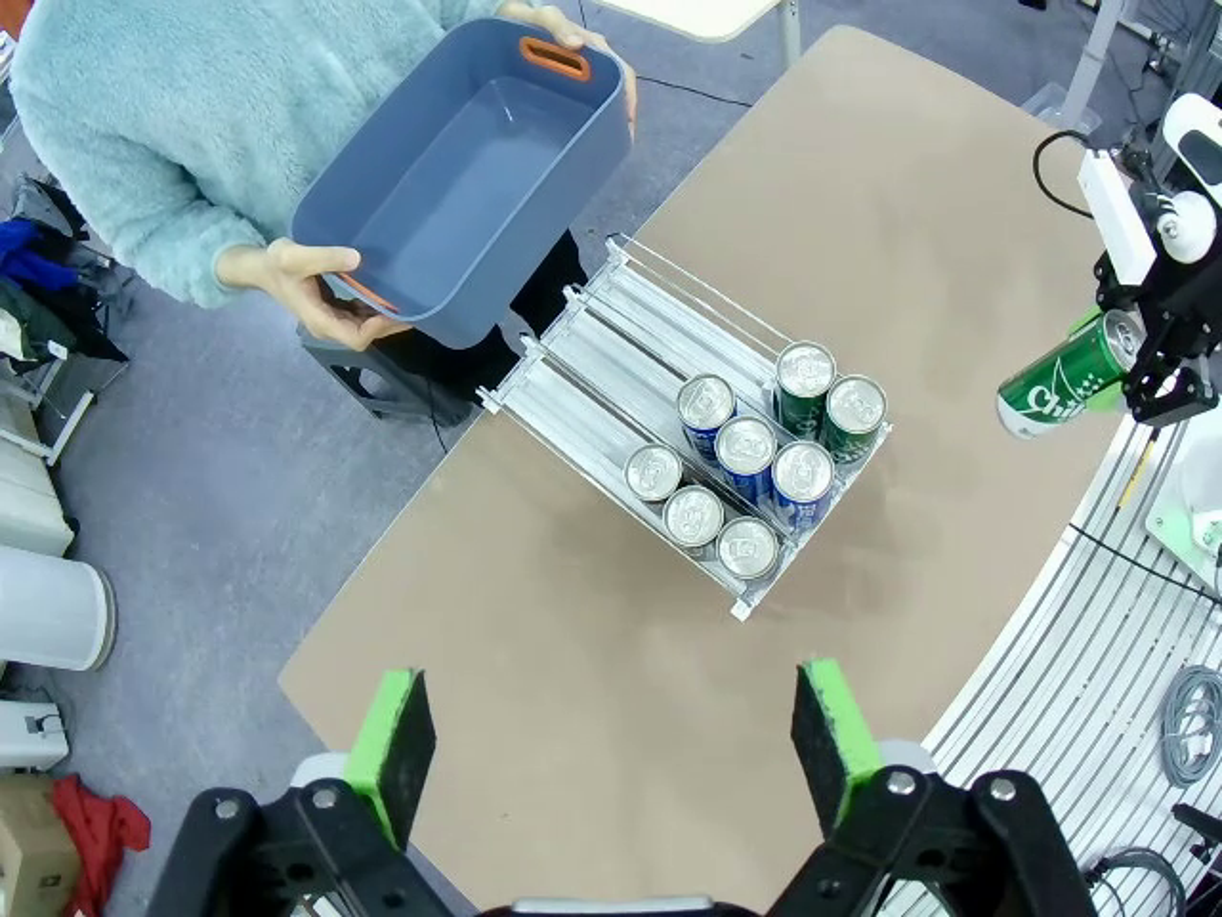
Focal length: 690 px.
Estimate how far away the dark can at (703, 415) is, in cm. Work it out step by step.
Actual span ≈ 4.5 cm
Edge pixels: (676, 404), (724, 423)
Span in pixels = sqrt((724 - 676)^2 + (423 - 404)^2) = 52 px
Depth = focal length * actual span / span in pixels = 690 * 4.5 / 52 = 59.7 cm
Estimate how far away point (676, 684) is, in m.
0.661
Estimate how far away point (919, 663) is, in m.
0.612
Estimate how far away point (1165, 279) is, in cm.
27.9
